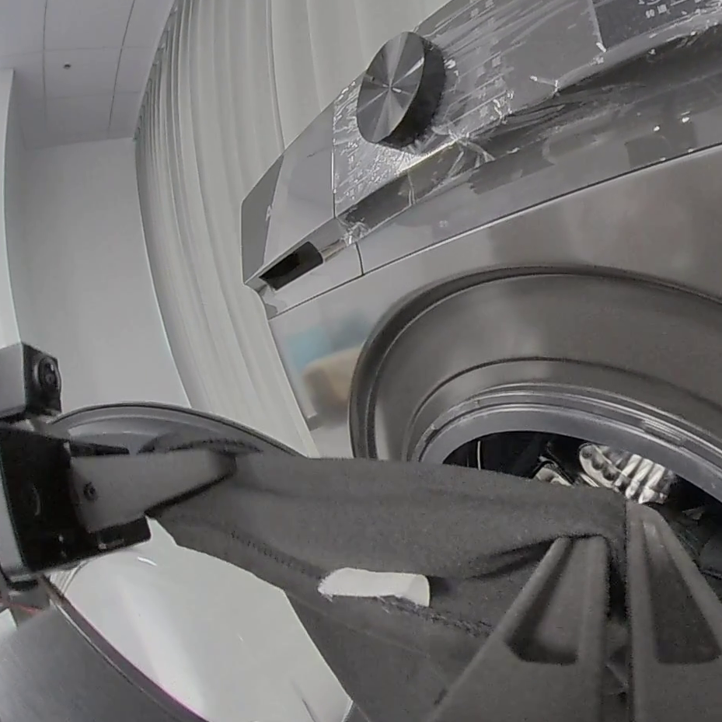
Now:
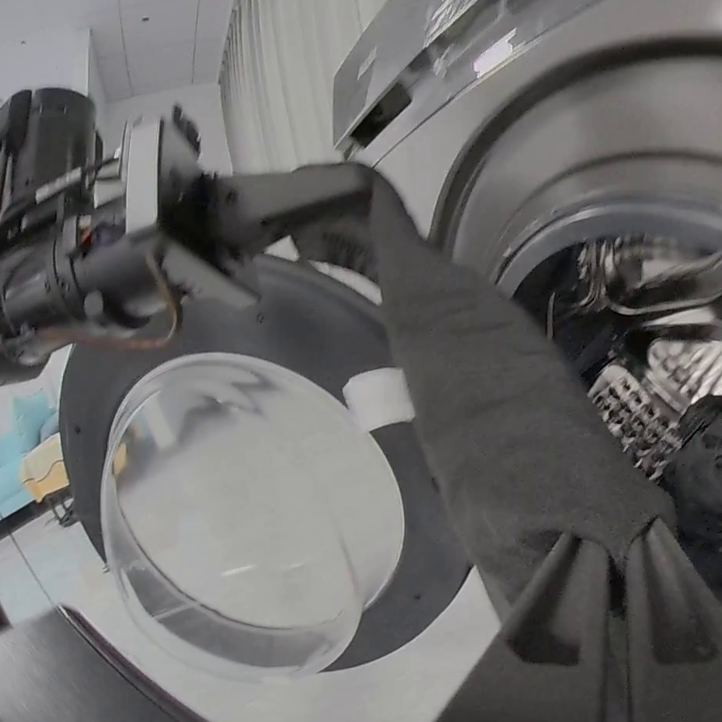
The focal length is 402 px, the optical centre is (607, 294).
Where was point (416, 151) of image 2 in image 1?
[329, 310]
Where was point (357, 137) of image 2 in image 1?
[268, 279]
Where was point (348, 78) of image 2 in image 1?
[256, 212]
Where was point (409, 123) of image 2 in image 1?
[321, 284]
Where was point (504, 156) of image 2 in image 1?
[420, 338]
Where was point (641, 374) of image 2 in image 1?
[574, 481]
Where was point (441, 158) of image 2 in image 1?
[356, 328]
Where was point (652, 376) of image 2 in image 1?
[585, 482]
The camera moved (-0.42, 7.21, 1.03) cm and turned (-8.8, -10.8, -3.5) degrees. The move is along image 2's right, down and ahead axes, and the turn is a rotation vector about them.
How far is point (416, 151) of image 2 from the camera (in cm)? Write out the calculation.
In image 1: (329, 310)
Lens distortion: too large to triangulate
Depth ~ 28.4 cm
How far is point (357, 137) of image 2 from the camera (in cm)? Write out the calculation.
In image 1: (268, 279)
Lens distortion: too large to triangulate
Depth ~ 32.7 cm
